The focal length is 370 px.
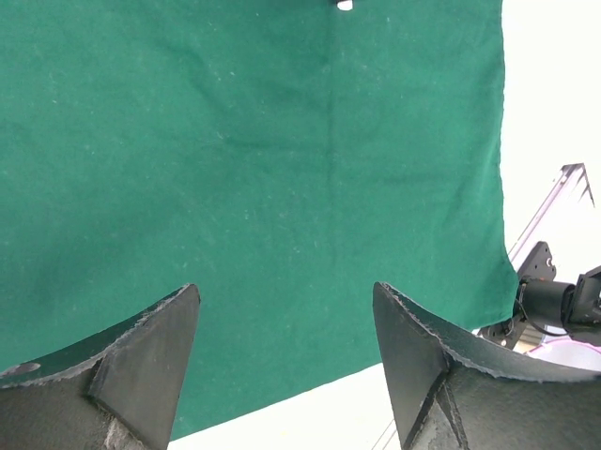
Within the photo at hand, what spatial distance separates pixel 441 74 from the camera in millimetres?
432

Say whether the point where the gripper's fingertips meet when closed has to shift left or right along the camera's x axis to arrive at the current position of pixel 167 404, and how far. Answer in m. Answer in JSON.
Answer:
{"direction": "left", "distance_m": 0.035}

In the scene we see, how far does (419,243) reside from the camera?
16.37 inches

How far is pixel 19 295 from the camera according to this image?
22.0cm

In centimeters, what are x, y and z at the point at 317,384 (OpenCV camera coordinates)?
(1.1, 14.8, 34.4)

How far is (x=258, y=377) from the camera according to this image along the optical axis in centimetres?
31.0

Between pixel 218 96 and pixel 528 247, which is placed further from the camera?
pixel 528 247

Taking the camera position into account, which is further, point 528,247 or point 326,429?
point 528,247

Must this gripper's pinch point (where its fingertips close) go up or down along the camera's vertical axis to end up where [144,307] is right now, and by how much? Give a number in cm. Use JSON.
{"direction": "down", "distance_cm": 3.2}

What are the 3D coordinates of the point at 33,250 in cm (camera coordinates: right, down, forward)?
(-16.8, 1.4, 22.3)

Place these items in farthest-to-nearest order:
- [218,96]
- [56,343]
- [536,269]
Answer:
[536,269]
[218,96]
[56,343]

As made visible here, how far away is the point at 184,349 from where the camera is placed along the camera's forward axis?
12.9 cm

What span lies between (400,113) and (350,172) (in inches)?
3.86

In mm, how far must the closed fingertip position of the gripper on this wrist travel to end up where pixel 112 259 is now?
159

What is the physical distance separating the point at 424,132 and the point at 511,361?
383mm

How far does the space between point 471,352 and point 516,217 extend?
1.764ft

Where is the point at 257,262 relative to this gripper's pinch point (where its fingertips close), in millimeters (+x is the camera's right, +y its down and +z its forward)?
(-33, 4, 158)

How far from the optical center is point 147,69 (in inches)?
10.07

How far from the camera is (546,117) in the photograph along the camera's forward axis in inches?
22.94

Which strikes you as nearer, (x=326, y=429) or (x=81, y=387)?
(x=81, y=387)

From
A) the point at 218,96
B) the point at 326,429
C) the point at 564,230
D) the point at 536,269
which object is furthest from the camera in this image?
the point at 564,230

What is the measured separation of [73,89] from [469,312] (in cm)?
47.5

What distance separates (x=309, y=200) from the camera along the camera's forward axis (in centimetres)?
33.3

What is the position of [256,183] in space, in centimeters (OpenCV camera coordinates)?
(-4.1, -3.7, 30.5)

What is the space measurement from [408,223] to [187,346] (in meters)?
0.318

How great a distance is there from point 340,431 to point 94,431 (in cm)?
34.0

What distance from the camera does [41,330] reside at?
0.226 meters
